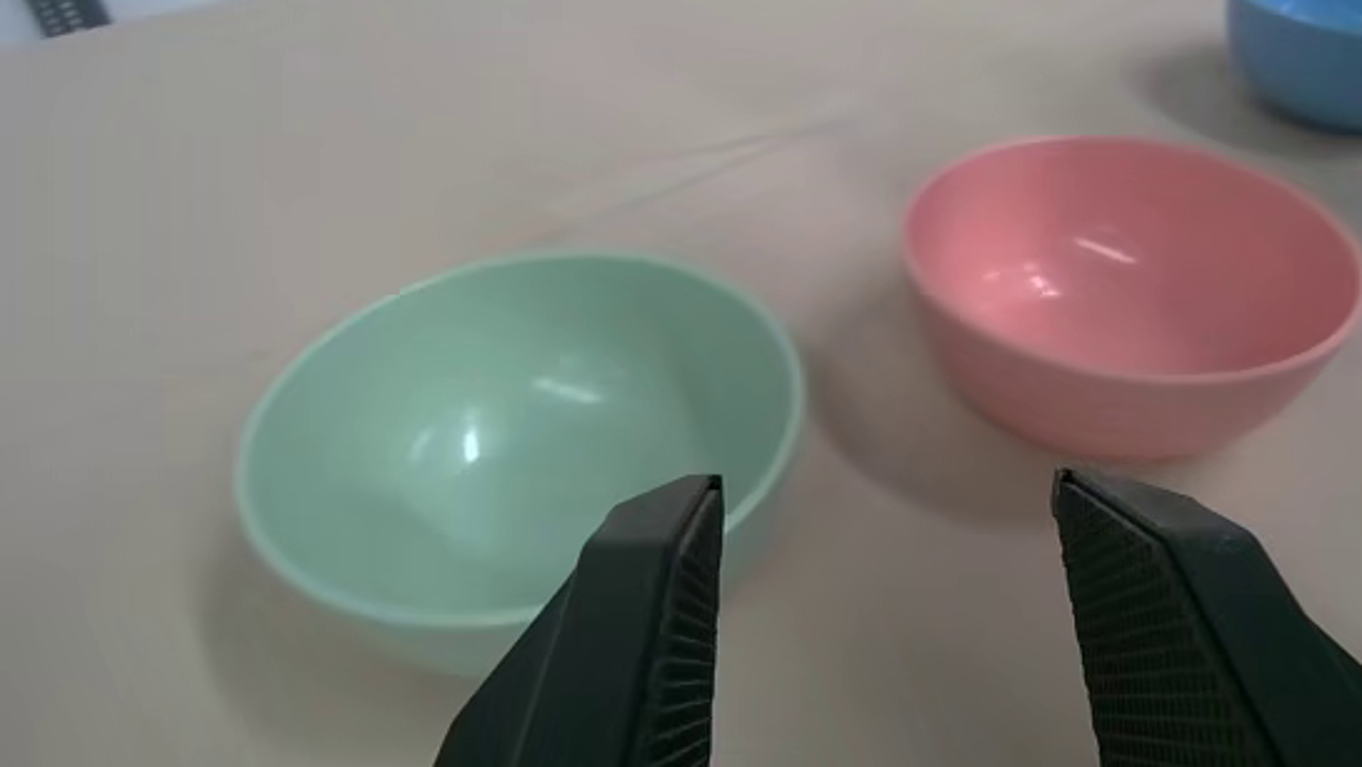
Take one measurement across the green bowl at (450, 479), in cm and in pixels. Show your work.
Actual size ≈ 12.8 cm
Opposite edges: (261, 555), (790, 344)
Apparent size = √((790 − 261)² + (555 − 344)²) = 570 px
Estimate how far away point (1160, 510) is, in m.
0.083
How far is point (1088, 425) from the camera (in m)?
0.265
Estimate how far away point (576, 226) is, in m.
0.400
